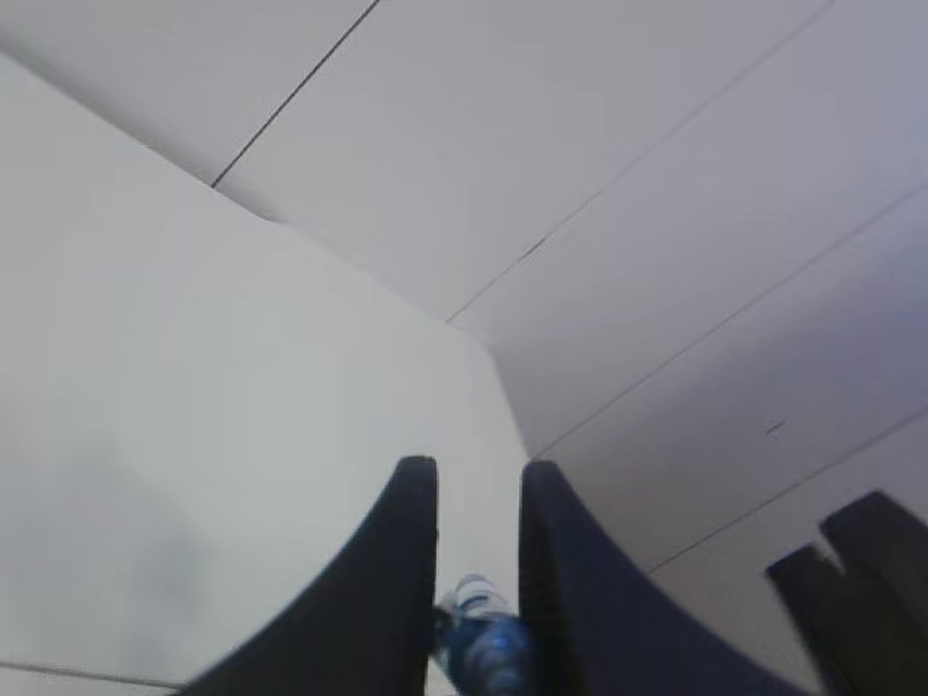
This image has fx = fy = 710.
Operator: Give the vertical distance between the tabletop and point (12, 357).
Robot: Point (12, 357) is 0 centimeters above the tabletop.
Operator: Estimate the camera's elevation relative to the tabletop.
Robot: The camera is 44 centimeters above the tabletop.
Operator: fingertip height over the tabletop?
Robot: To bring its tips level with the tabletop, the hand must descend 38 centimeters.
